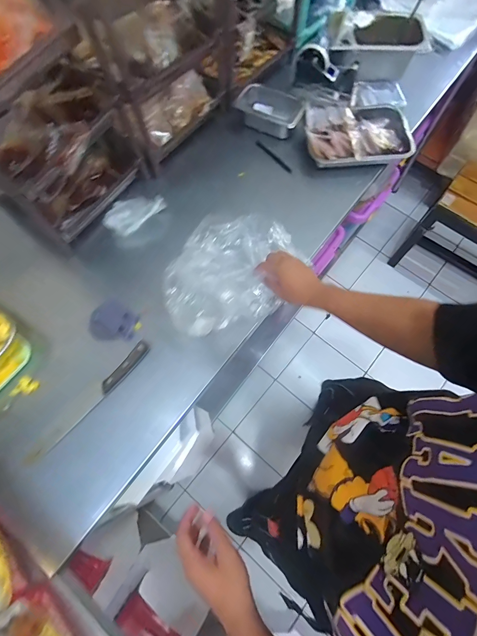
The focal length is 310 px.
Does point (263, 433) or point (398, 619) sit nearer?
point (398, 619)

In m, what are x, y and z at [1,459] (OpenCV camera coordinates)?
(-0.427, 0.256, 0.564)

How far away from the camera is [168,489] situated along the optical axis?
3.974 feet

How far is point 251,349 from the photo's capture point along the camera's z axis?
1421 millimetres

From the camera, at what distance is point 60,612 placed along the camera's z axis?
0.476 metres

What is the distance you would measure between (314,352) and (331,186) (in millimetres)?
841

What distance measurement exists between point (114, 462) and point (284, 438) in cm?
80.9

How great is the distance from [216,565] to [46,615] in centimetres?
31.1

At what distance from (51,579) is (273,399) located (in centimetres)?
98.7

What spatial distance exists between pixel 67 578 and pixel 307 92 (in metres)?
1.139

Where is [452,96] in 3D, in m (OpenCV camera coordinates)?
(0.892, -0.921, 1.311)

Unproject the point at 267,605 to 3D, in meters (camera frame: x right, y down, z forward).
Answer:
(0.096, 0.947, 1.017)

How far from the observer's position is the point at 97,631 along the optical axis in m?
0.493

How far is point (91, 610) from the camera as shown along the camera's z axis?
51.0 cm

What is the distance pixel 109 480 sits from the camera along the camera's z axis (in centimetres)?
66.4

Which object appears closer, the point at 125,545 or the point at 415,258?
the point at 125,545

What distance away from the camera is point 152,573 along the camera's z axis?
967 mm

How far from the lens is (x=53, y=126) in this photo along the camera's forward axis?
0.575 meters

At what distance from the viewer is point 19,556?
49.6cm

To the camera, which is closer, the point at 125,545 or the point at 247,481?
the point at 125,545

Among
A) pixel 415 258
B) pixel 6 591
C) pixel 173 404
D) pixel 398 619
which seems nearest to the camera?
pixel 398 619

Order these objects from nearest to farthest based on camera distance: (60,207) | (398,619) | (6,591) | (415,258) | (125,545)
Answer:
(398,619), (6,591), (60,207), (125,545), (415,258)

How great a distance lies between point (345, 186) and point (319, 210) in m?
0.079
